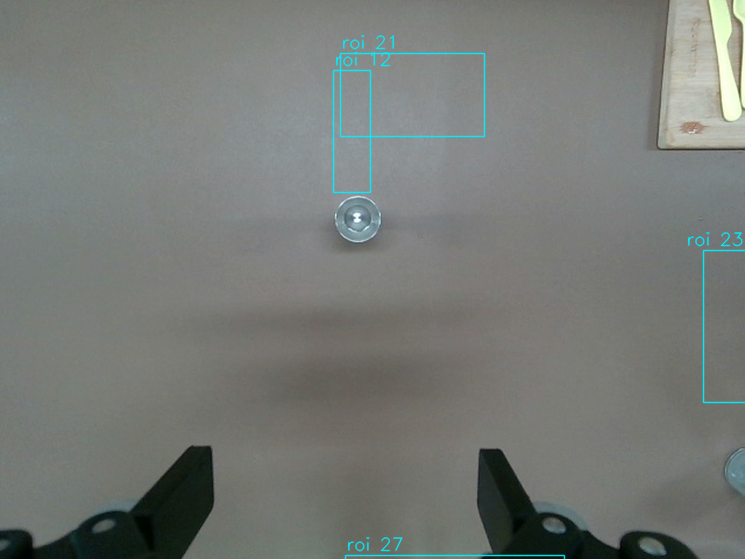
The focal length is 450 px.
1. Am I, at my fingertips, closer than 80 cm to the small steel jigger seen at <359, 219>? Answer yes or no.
yes
